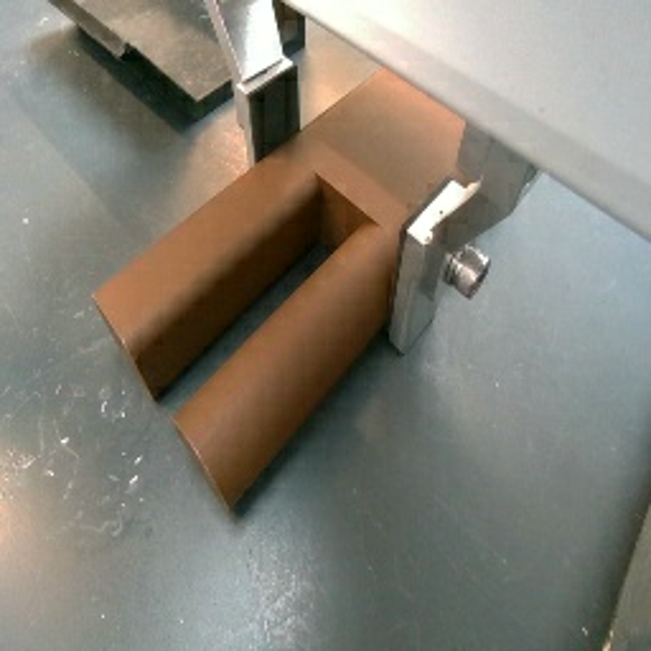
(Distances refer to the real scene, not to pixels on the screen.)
- d(the point at (85,291), the point at (125,568)): 3 in
- depth order the point at (242,601) vs the point at (441,174) - farther: the point at (441,174)
- depth at the point at (125,568): 4 in
- camera range to the point at (85,291): 6 in
- the point at (639,359) camera depth: 5 in
- sensor-to-point at (143,382) distance: 5 in
